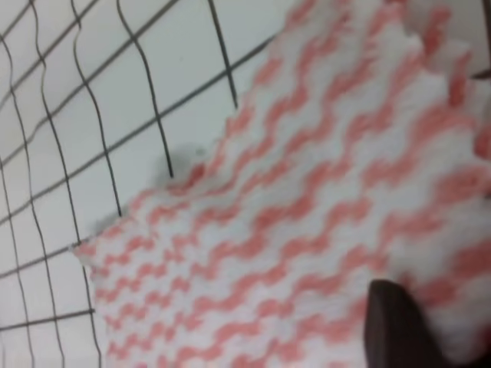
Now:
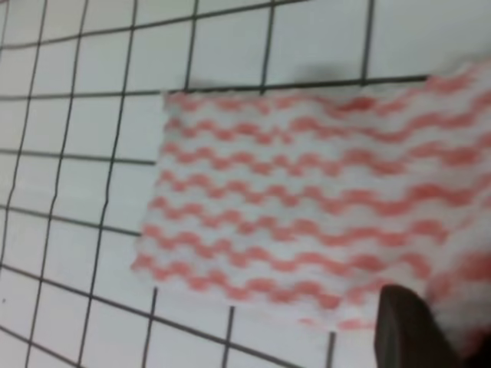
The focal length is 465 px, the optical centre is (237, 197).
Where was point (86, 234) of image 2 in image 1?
out of view
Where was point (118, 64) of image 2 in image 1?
[65, 219]
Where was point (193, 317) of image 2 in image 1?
out of view
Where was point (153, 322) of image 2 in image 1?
out of view
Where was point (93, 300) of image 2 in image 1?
out of view
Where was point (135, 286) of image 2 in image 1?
out of view
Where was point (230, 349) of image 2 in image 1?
out of view
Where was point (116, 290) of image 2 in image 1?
out of view
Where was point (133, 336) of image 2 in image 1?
out of view
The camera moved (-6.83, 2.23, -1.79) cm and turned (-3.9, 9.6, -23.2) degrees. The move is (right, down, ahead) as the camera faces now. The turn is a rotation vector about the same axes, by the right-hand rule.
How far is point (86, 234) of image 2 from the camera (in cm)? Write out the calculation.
Match in image 1: out of view, so can't triangulate
Estimated depth: about 27.0 cm
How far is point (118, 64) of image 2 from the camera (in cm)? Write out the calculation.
Match in image 1: (65, 219)
Lens distortion: small
Corrected for the turn = (65, 219) rotated by (3.9, -9.6, 23.2) degrees = (-17, 97)
Disparity in x = -17 - 118 = -135 px
Pixels from centre = -17 - 237 = -254 px
Depth = (focal length * move right - pixels from centre * move ahead) / disparity = (465 * (-6.83) - (-254) * (-1.79)) / (-135) = (-3175.95 - 454.66) / (-135) = -3630.61 / (-135) = 26.9 cm
